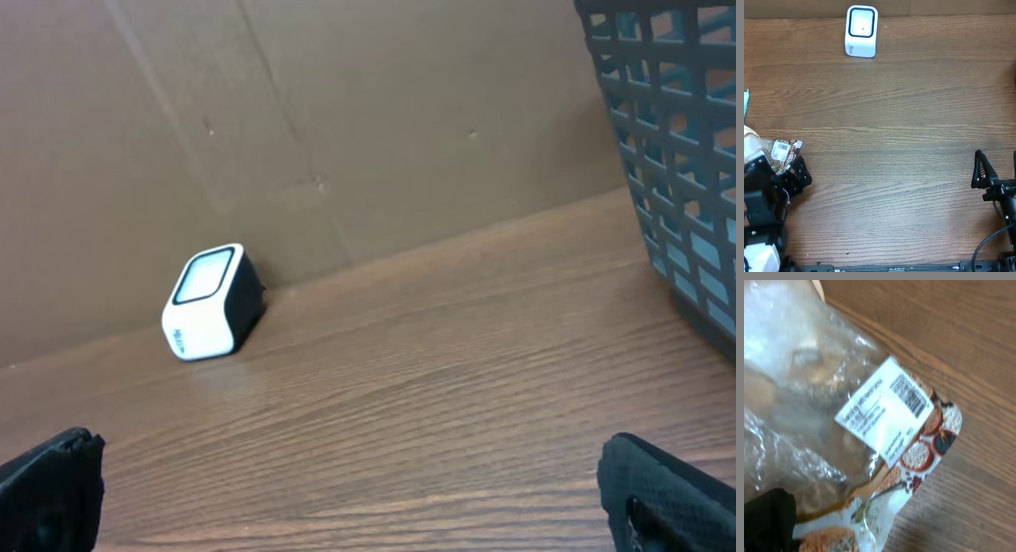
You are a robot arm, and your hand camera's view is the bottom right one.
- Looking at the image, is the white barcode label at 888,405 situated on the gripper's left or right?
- Left
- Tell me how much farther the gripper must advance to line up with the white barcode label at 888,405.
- ~4.8 centimeters
